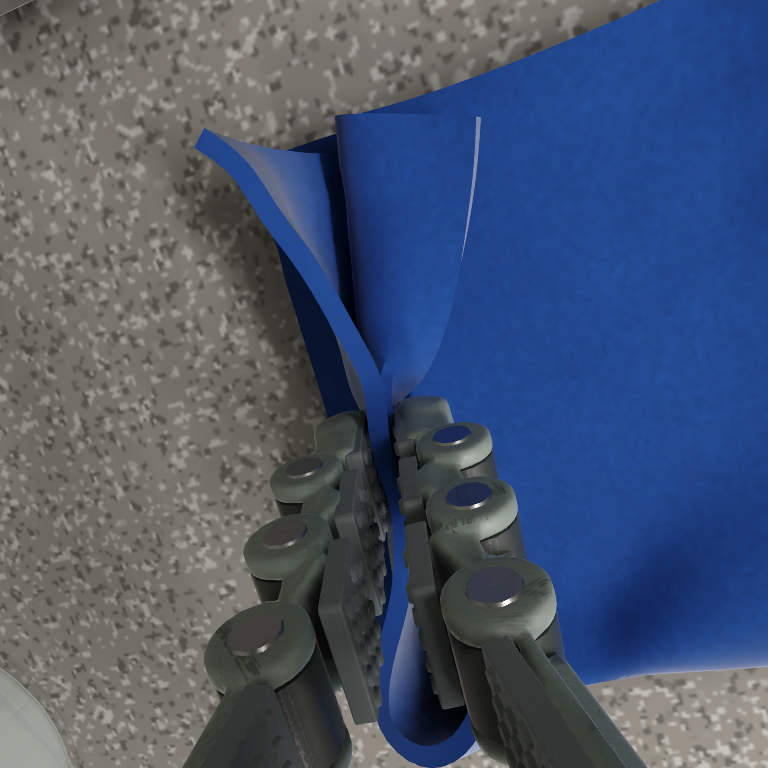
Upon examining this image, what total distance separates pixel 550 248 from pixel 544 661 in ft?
0.356

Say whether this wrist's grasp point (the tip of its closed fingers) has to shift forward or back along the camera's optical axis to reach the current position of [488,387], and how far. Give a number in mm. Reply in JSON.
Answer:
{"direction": "forward", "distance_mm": 24}

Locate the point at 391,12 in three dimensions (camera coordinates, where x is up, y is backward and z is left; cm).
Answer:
(9.6, -17.5, -0.2)

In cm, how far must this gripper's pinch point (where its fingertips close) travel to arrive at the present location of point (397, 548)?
1.6

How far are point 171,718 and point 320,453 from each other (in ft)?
0.531

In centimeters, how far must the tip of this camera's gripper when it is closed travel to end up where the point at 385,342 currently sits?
3.2

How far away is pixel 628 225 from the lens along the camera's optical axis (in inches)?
6.21

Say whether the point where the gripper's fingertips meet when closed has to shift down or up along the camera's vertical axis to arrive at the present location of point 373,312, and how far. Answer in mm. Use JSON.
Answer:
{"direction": "up", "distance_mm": 38}

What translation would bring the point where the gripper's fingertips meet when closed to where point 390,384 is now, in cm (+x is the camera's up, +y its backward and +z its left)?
(2.1, -0.8, 0.0)

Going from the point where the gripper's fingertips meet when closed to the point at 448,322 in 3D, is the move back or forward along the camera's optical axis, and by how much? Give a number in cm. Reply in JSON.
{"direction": "forward", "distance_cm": 2.3}

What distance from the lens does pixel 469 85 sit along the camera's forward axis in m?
0.156

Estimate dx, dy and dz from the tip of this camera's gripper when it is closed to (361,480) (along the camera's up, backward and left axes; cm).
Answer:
(0.2, 1.6, 0.6)

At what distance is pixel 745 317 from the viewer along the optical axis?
157 millimetres

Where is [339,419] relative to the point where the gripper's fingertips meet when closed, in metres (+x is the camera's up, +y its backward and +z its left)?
(0.013, -0.007, 0.012)

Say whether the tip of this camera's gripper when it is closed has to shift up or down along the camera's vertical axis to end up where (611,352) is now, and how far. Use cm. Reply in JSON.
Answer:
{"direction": "up", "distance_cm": 2.9}

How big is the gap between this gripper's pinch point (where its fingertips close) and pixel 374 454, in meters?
0.007

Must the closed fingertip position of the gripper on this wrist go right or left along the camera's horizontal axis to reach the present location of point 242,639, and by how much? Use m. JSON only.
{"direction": "left", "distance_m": 0.020}

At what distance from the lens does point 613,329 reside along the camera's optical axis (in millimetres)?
164

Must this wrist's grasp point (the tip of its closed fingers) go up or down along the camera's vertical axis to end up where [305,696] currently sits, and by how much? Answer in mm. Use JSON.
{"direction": "down", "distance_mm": 19}

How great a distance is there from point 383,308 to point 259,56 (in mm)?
84
